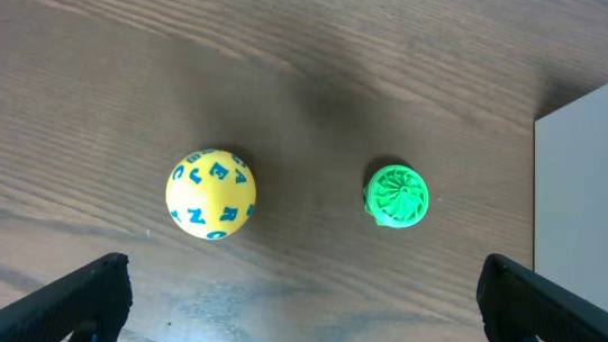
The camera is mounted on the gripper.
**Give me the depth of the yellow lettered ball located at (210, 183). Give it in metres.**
Approx. 0.248 metres.

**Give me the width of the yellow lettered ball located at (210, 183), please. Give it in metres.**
Approx. 0.062 metres.

